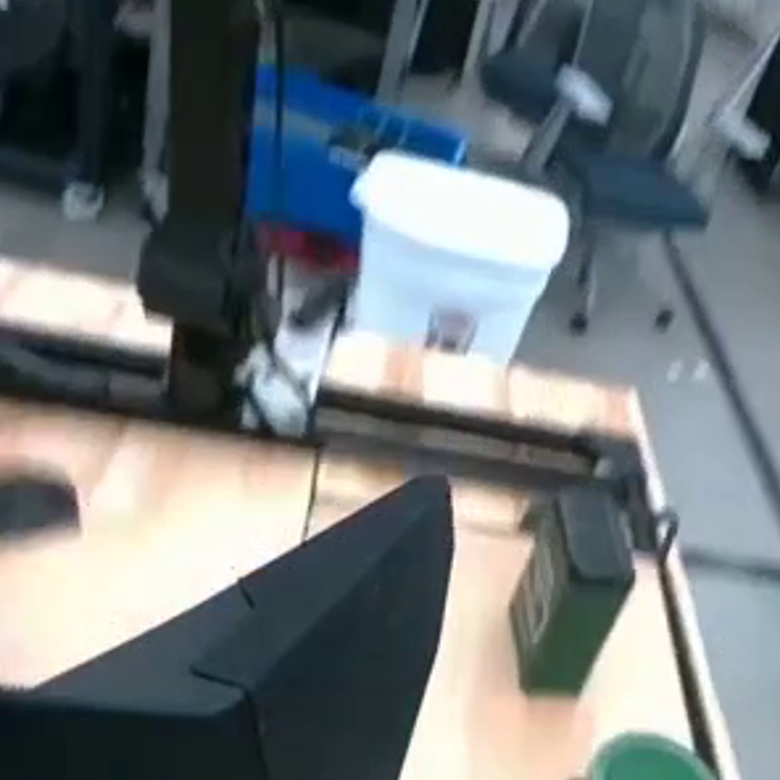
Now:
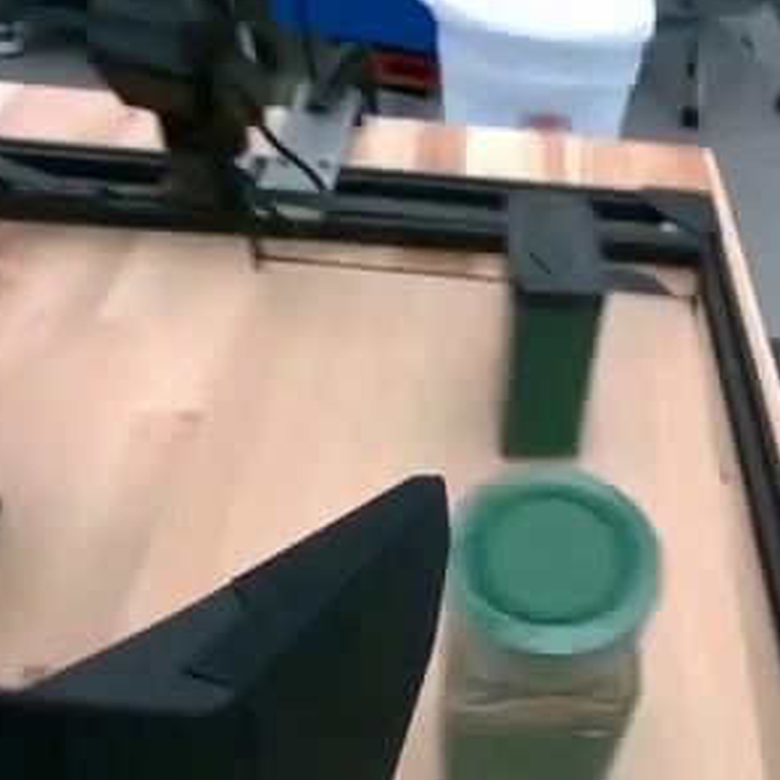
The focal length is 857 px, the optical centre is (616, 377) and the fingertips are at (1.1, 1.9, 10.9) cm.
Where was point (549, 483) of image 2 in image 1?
[645, 746]
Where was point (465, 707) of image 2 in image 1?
out of view
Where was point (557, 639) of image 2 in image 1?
out of view
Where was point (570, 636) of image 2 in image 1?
out of view
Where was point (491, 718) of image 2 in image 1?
out of view
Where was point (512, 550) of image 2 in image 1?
out of view
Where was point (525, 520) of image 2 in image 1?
[636, 774]
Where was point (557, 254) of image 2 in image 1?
[604, 547]
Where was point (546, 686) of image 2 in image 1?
out of view
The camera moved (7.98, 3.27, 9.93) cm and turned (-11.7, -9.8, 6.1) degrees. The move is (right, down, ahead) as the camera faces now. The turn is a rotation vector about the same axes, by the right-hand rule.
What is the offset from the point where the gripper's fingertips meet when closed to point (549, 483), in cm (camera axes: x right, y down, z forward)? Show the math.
Match in image 1: (645, 746)
Lens distortion: small
Without the rotation = (645, 746) rotated by (11.7, 9.8, -6.1) degrees = (817, 546)
Disparity in x = 817 - 549 = 268 px
Pixels from centre = 817 - 616 = 201 px
Depth = (focal length * move right - pixels from centre * move ahead) / disparity = (857 * 7.98 - 201 * 9.93) / 268 = (6838.86 - 1995.93) / 268 = 4842.93 / 268 = 18.1 cm
Right of the camera = (x - centre x) * depth / focal length = (549 - 616) * 18.1 / 857 = -1.4 cm
Down from the camera = (y - centre y) * depth / focal length = (483 - 377) * 18.1 / 857 = 2.2 cm
Offset = (right, down, depth) - fingertips = (-1.4, 2.2, 18.1) - (1.1, 1.9, 10.9) = (-2.5, 0.3, 7.2) cm
Between the fingers? no
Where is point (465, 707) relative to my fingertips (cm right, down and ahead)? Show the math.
Match in image 1: out of view, so can't triangulate
Estimated depth ≈ 17.1 cm
Right of the camera = (x - centre x) * depth / focal length = (465 - 616) * 17.1 / 857 = -3.0 cm
Down from the camera = (y - centre y) * depth / focal length = (707 - 377) * 17.1 / 857 = 6.6 cm
Offset = (right, down, depth) - fingertips = (-3.0, 6.6, 17.1) - (1.1, 1.9, 10.9) = (-4.1, 4.7, 6.2) cm
Between the fingers? no
